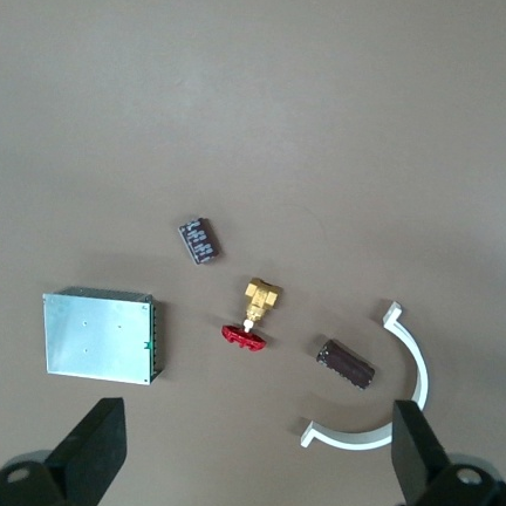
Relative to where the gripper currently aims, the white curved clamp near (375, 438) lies 11 centimetres to the right and 18 centimetres down.
